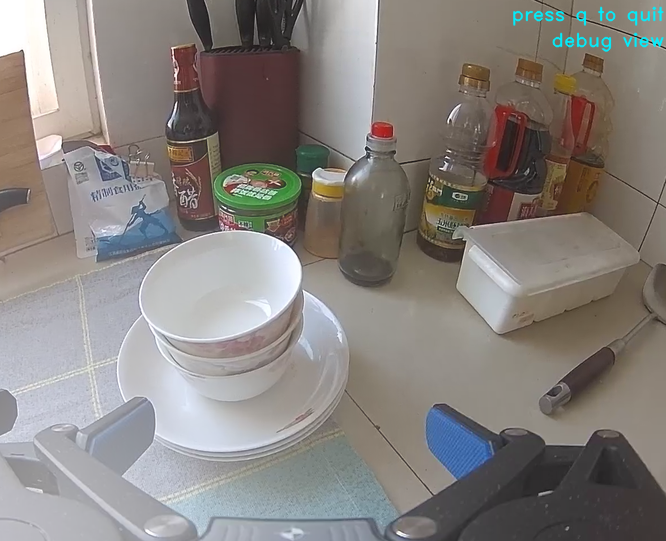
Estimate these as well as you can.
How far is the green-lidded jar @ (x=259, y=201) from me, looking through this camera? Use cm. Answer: 45.7
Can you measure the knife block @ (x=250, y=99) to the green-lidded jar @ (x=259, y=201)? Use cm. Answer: 14.7
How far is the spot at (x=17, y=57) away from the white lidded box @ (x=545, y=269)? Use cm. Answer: 65.6
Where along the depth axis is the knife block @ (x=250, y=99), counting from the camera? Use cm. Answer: 49.6
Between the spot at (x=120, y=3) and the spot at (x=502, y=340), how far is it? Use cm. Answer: 61.7
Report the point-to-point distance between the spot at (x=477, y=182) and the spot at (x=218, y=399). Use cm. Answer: 36.4
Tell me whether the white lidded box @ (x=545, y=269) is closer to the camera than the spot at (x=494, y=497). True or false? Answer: false
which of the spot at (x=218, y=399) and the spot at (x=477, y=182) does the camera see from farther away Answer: spot at (x=477, y=182)
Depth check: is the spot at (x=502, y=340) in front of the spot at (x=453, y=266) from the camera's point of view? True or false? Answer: true
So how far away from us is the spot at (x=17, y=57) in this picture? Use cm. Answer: 36.8
